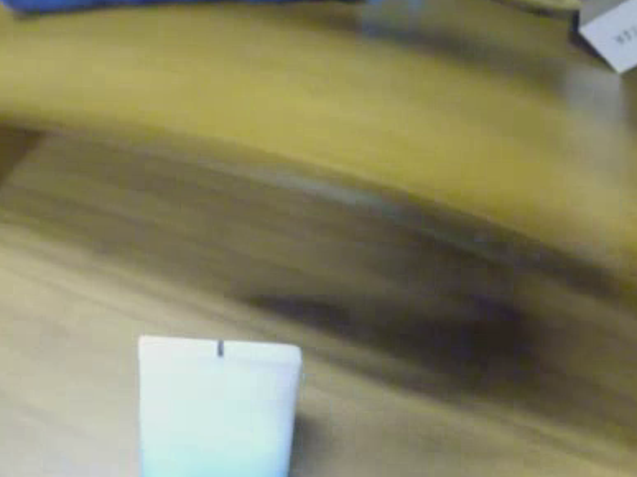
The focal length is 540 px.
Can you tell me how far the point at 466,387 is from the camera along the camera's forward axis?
211 millimetres

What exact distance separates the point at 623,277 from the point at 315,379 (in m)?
0.13

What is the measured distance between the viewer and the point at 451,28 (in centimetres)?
23.1

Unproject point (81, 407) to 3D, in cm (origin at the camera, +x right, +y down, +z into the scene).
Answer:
(-9.4, 7.5, 18.9)

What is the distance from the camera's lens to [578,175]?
155 millimetres

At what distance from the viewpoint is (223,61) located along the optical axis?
17.3cm

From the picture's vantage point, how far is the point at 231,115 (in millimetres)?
148

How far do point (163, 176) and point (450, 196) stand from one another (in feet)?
0.62

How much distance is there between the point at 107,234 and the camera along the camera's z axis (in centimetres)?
25.1

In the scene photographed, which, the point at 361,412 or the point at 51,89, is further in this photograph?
the point at 361,412

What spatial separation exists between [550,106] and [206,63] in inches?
4.89

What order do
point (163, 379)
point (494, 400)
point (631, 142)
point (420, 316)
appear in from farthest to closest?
point (420, 316)
point (494, 400)
point (631, 142)
point (163, 379)

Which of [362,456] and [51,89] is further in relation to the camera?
[362,456]

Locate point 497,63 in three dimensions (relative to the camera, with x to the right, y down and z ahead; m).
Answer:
(0.077, -0.087, 0.208)

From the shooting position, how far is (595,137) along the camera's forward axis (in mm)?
178

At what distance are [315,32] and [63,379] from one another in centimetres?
19.2

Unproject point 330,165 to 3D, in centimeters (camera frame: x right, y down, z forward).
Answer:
(0.3, -2.1, 13.6)

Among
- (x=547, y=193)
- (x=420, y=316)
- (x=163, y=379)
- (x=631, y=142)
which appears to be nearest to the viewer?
(x=163, y=379)

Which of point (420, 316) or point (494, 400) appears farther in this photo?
point (420, 316)

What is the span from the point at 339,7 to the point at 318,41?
0.174ft

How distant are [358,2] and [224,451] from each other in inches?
9.15

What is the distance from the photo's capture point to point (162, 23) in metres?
0.20

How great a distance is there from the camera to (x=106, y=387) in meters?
0.20
